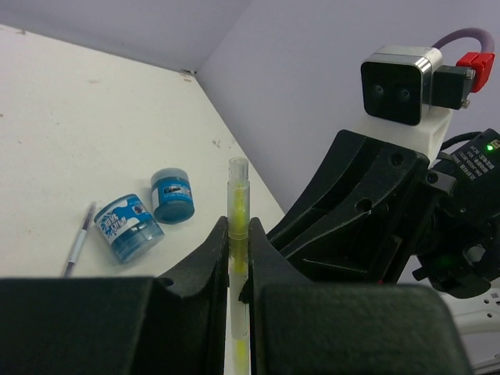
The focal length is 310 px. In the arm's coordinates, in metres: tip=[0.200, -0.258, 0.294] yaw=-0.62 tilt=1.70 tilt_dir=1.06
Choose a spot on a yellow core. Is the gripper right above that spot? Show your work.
Yellow core: at (237, 195)
Spot straight below the gripper: below the image
Offset right in the image ≈ -0.018 m
Offset up in the image ≈ -0.002 m
Image right, in the arm's axes = (cos(yaw), sin(yaw)) = (cos(-0.62), sin(-0.62)) = (0.814, -0.581)
Image up, in the arm's axes = (-sin(yaw), cos(yaw)) = (0.581, 0.814)
Move = offset right * image right + offset up * image up = -0.018 * (0.814, -0.581) + (-0.002) * (0.581, 0.814) = (-0.016, 0.009) m
Target = tip + move = (0.200, -0.258) + (-0.016, 0.009) = (0.184, -0.249) m
Distance to move = sqrt((-0.016)^2 + 0.009^2) = 0.018 m
Lined up (within 0.02 m)? 0.018 < 0.02, so yes
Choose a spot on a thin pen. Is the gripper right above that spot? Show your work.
Thin pen: at (78, 248)
Spot straight below the gripper: below the image
Offset right in the image ≈ -0.044 m
Offset up in the image ≈ 0.151 m
Image right, in the arm's axes = (cos(yaw), sin(yaw)) = (cos(-0.62), sin(-0.62)) = (0.814, -0.581)
Image up, in the arm's axes = (-sin(yaw), cos(yaw)) = (0.581, 0.814)
Move = offset right * image right + offset up * image up = -0.044 * (0.814, -0.581) + 0.151 * (0.581, 0.814) = (0.052, 0.148) m
Target = tip + move = (0.200, -0.258) + (0.052, 0.148) = (0.252, -0.110) m
Distance to move = sqrt(0.052^2 + 0.148^2) = 0.157 m
Lined up (within 0.02 m)? 0.157 >= 0.02, so no
